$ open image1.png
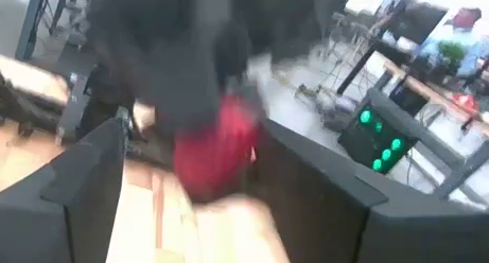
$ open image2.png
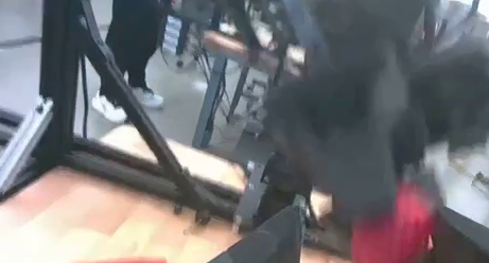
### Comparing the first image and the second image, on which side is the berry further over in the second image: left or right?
Right

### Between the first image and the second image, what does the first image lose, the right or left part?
Left

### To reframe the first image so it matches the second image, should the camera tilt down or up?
Up

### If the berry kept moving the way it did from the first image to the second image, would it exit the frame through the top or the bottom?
The bottom

